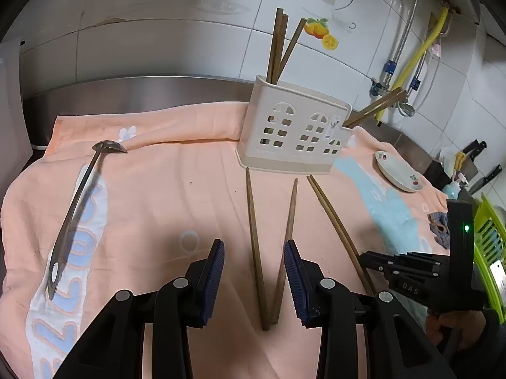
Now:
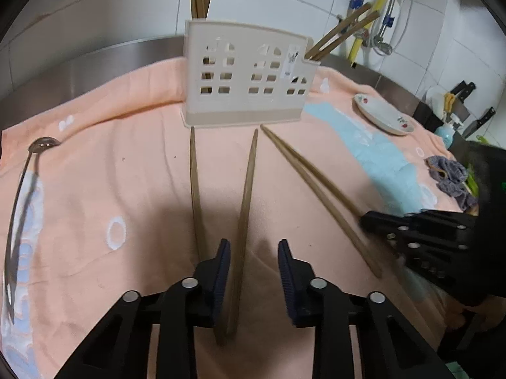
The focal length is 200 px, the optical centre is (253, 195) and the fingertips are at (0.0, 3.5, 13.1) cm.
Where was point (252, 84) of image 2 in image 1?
[299, 143]
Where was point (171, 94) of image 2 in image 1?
[229, 133]
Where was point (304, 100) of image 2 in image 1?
[335, 157]
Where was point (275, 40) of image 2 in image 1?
[324, 110]
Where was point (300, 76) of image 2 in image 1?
[336, 139]
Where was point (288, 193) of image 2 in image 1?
[319, 233]
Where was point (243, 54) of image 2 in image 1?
[299, 118]
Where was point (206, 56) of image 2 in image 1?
[272, 115]
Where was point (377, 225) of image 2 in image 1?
[372, 261]
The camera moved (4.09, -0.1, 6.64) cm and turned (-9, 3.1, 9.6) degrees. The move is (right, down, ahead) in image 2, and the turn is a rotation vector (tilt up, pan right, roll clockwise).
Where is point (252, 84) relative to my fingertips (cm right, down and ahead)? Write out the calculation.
Match in image 1: (299, 143)
Lens distortion: too large to triangulate
Depth ≈ 22.5 cm
Right of the camera ≈ -0.2 cm
Down from the camera ≈ -13.9 cm
Offset = (right, down, depth) − fingertips = (-0.2, -13.9, 22.5) − (0.0, 3.5, 13.1) = (-0.2, -17.4, 9.4) cm
Is that point where the fingertips would close? no
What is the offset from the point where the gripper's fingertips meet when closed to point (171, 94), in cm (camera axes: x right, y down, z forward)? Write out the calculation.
Match in image 1: (229, 133)
Lens distortion: too large to triangulate
Depth ≈ 26.0 cm
Right of the camera ≈ -12.7 cm
Down from the camera ≈ -15.5 cm
Offset = (right, down, depth) − fingertips = (-12.7, -15.5, 26.0) − (0.0, 3.5, 13.1) = (-12.7, -19.0, 12.9) cm
Is that point where the fingertips would close? no
